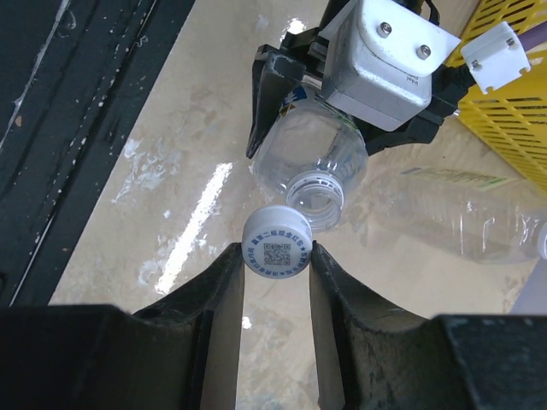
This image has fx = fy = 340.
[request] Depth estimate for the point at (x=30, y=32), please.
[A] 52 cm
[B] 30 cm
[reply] B
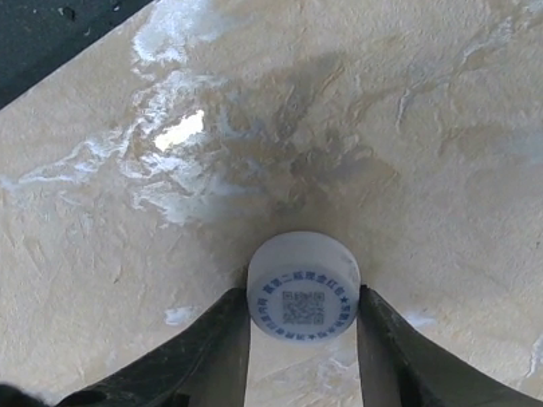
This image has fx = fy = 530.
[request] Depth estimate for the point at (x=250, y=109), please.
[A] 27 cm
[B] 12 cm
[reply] B
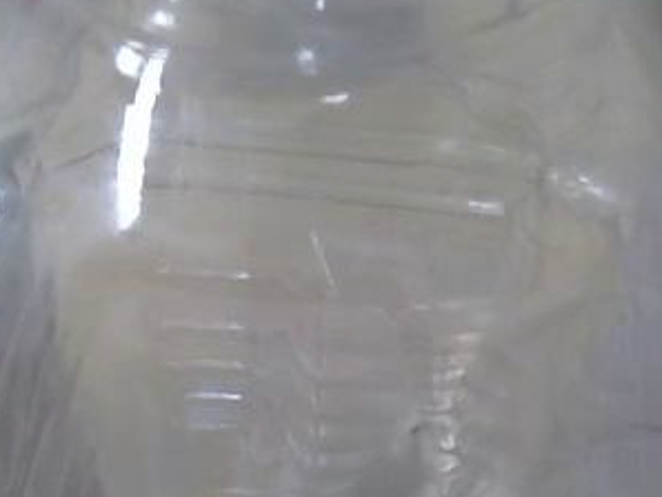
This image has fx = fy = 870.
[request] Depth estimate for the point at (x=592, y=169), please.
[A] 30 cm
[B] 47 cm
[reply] A
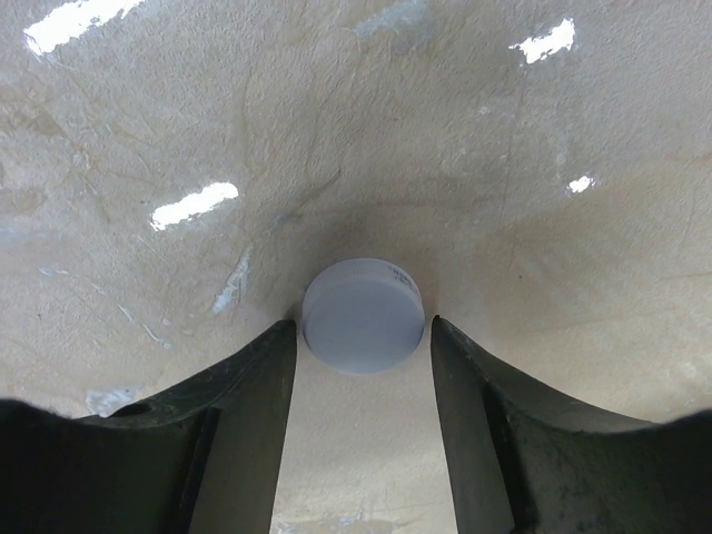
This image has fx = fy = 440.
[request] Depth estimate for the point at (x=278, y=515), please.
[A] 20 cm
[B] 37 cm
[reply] A
